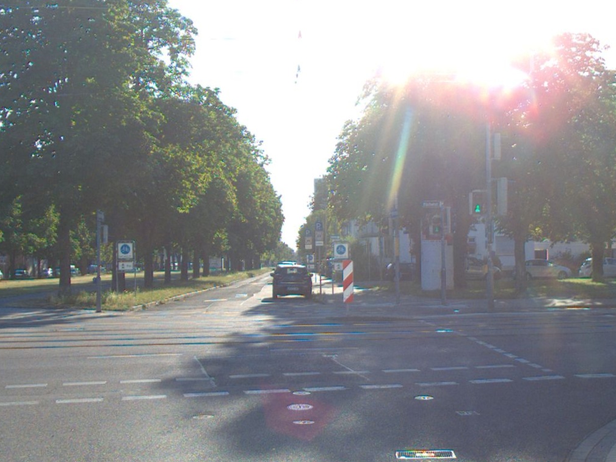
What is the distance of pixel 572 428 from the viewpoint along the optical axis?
356 inches

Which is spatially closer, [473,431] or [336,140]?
[473,431]

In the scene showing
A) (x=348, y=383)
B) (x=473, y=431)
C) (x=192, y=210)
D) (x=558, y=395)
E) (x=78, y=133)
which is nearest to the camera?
(x=473, y=431)

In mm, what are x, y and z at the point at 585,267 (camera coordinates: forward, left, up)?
(65116, -18481, -2287)

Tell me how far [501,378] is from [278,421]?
12.6 ft

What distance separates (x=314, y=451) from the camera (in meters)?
8.09

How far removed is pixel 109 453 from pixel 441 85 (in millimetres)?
30315

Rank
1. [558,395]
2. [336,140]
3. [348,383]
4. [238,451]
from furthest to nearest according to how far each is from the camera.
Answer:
1. [336,140]
2. [348,383]
3. [558,395]
4. [238,451]

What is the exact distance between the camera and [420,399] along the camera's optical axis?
424 inches

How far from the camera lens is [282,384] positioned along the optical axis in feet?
39.9

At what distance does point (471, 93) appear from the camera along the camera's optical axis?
116 ft

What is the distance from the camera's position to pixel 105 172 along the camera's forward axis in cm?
3664

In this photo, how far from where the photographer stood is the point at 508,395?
11.0 m

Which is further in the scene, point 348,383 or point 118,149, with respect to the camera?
point 118,149

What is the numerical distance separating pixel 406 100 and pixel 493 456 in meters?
37.7

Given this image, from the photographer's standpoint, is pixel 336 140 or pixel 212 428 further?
pixel 336 140

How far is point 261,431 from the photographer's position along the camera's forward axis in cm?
904

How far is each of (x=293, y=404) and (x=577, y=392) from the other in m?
3.27

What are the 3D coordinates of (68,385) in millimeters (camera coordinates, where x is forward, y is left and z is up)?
(12428, 3010, -1846)

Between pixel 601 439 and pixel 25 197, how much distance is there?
30360 millimetres

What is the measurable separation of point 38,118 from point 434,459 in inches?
1213

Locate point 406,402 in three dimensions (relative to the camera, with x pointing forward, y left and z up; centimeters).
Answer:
(1058, -107, -177)

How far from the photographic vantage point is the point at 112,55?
1455 inches
